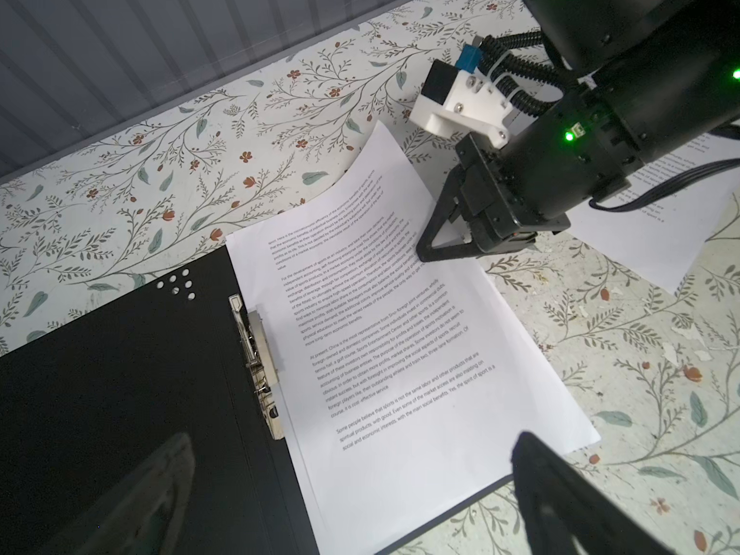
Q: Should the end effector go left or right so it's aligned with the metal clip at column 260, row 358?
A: left
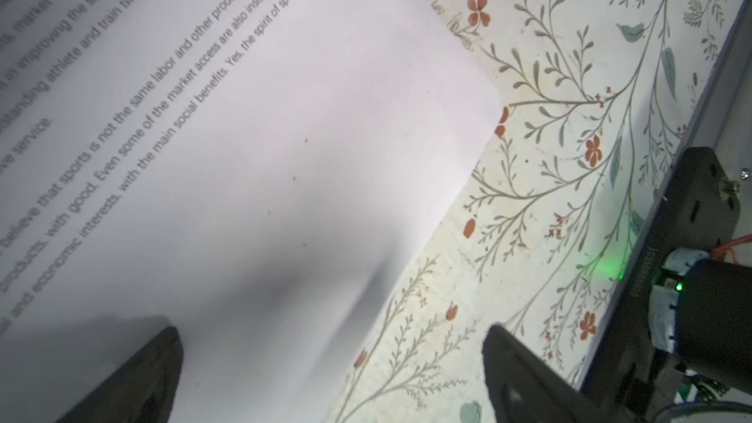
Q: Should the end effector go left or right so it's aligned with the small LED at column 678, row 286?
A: right
